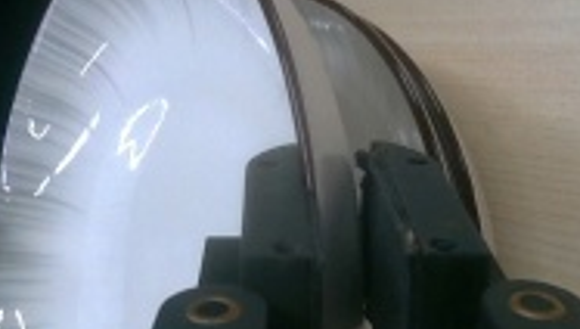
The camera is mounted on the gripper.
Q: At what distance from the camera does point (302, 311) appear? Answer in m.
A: Somewhere near 0.07 meters.
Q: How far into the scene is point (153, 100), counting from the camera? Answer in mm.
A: Estimated at 200 millimeters.
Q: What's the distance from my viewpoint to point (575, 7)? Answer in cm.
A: About 16 centimeters.
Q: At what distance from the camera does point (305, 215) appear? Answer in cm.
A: Roughly 8 centimeters.
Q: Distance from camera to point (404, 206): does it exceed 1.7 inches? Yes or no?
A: yes
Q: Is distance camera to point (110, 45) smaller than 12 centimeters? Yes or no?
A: no
